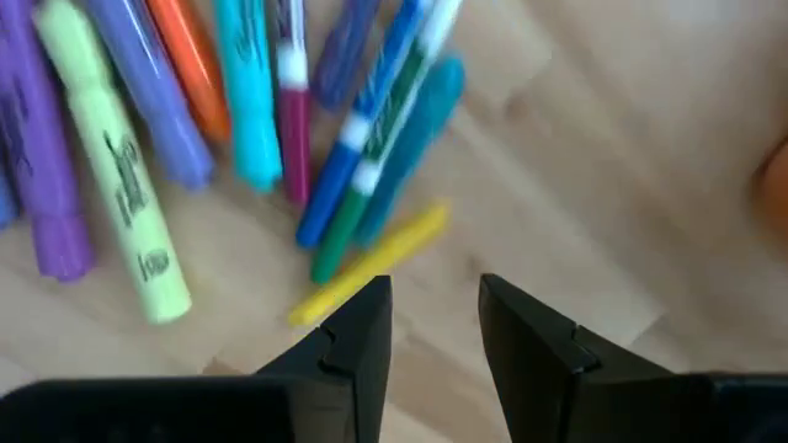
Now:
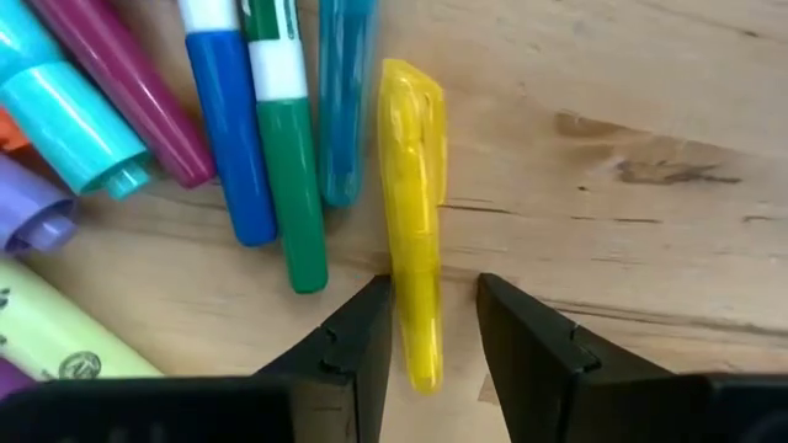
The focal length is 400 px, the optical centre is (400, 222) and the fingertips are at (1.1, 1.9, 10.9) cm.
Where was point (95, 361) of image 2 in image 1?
[166, 260]
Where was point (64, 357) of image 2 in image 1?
[151, 249]
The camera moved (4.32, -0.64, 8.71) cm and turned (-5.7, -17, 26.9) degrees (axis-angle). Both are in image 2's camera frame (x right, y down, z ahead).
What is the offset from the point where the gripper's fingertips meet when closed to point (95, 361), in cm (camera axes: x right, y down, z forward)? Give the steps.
Same point in image 1: (166, 260)
Lens distortion: small
With the camera's turn undone = (166, 260) rotated by (5.7, 17, -26.9) degrees = (331, 283)
Parallax in x = 331 - 95 = 236 px
Pixels from centre = 331 - 400 = -69 px
Depth = (focal length × move right - pixels from centre × move ahead) / parallax = (400 × 4.32 - (-69) × 8.71) / 236 = (1728 - (-600.99)) / 236 = 2328.99 / 236 = 9.9 cm
Right of the camera ≈ -7.7 cm
Down from the camera ≈ 3.5 cm
From the fingertips = (right, down, depth) - fingertips = (-7.7, 3.5, 9.9) - (1.1, 1.9, 10.9) = (-8.8, 1.6, -1.0) cm
Between the fingers? no
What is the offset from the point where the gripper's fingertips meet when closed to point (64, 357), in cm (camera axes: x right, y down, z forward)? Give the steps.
Same point in image 1: (151, 249)
Lens distortion: small
With the camera's turn undone = (151, 249) rotated by (5.7, 17, -26.9) degrees = (316, 280)
Parallax in x = 316 - 64 = 252 px
Pixels from centre = 316 - 400 = -84 px
Depth = (focal length × move right - pixels from centre × move ahead) / parallax = (400 × 4.32 - (-84) × 8.71) / 252 = (1728 - (-731.64)) / 252 = 2459.64 / 252 = 9.8 cm
Right of the camera = (x - centre x) × depth / focal length = (64 - 400) × 9.8 / 400 = -8.2 cm
Down from the camera = (y - centre y) × depth / focal length = (357 - 222) × 9.8 / 400 = 3.3 cm
From the fingertips = (right, down, depth) - fingertips = (-8.2, 3.3, 9.8) - (1.1, 1.9, 10.9) = (-9.3, 1.4, -1.1) cm
Between the fingers? no
